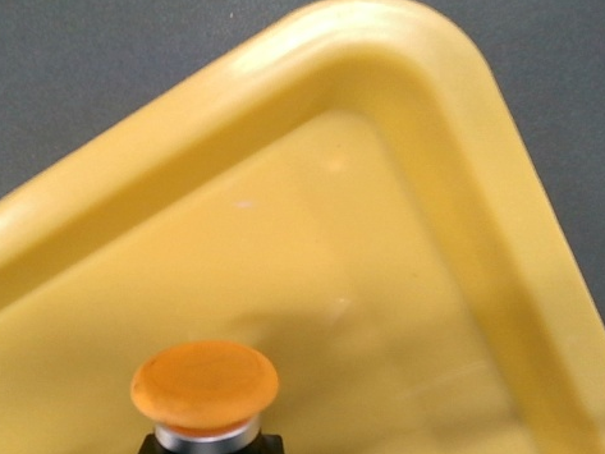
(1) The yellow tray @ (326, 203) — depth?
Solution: Roughly 15.8 centimetres.
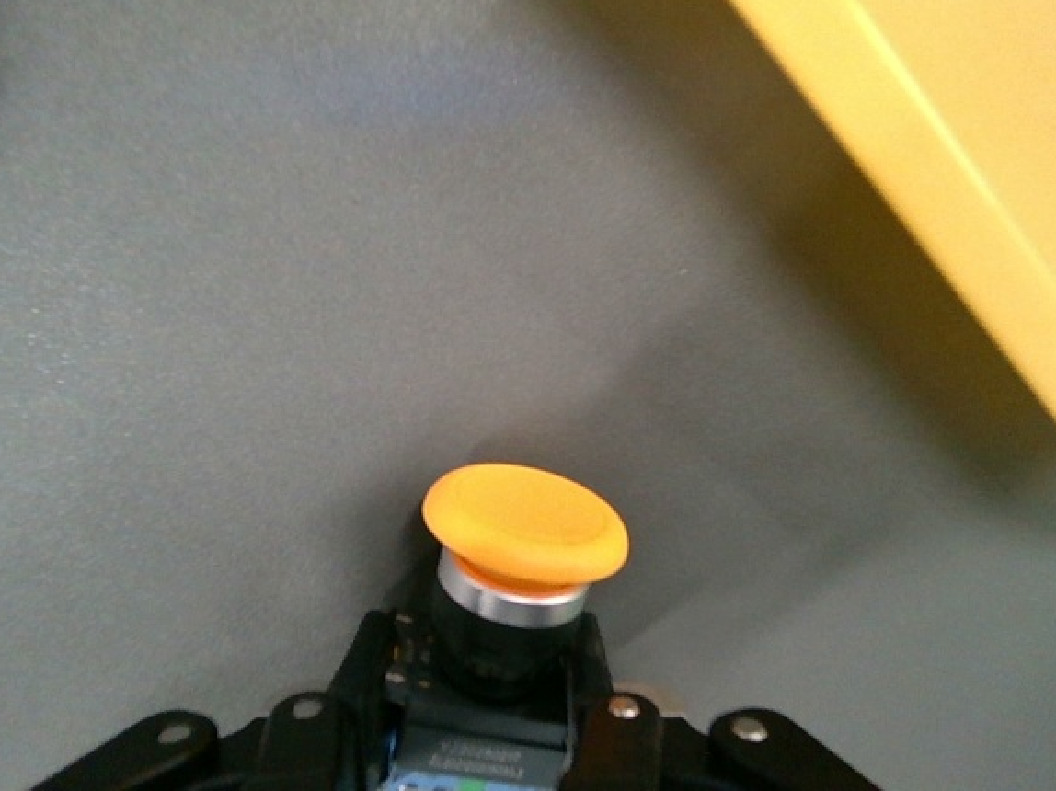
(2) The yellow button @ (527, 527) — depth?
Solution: Roughly 13.4 centimetres.
